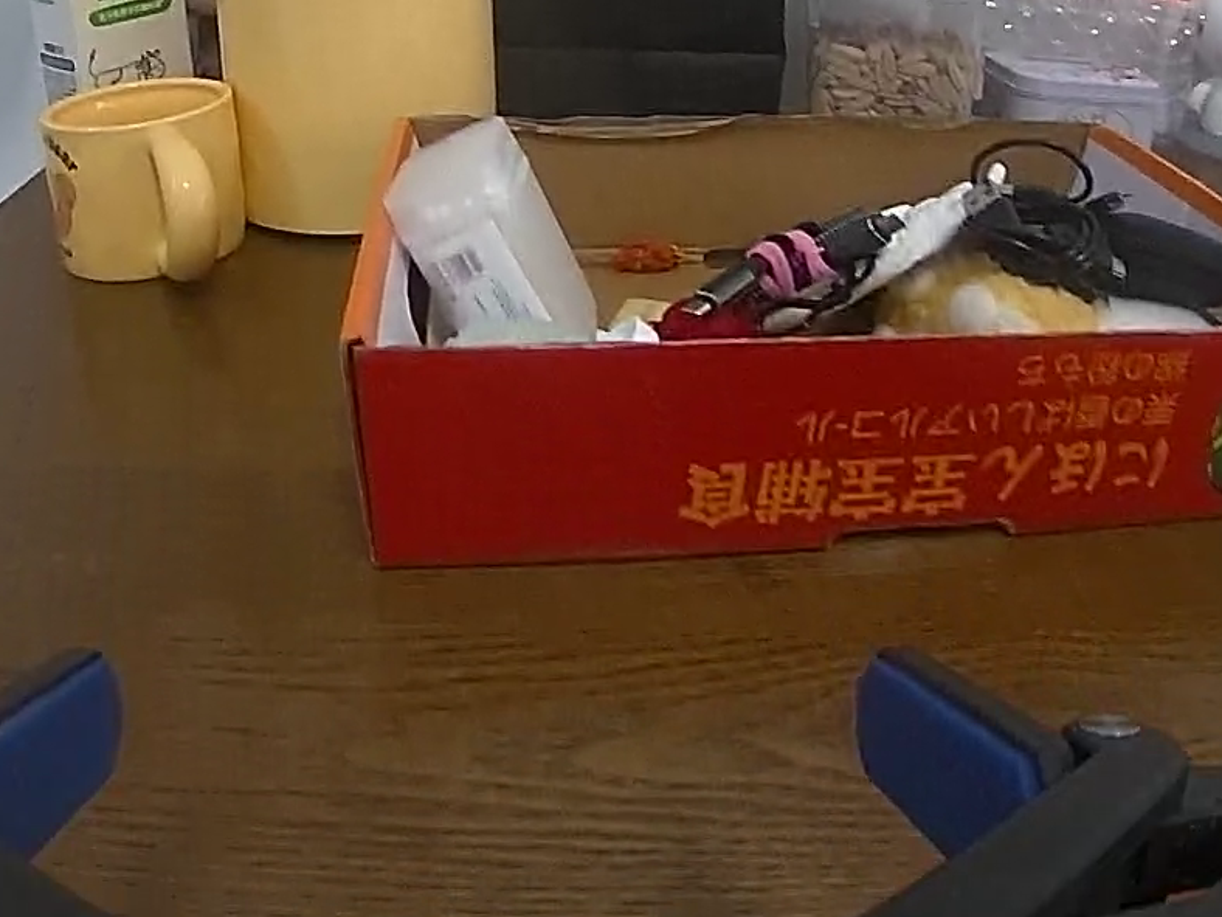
Input: To slide the yellow mug toward the centre of the photo, which side of it should you push on, right or left?
Output: left
Input: If the yellow mug slid sideways at a constant speed, which way, left or right, would get it out of the photo later?
Output: right
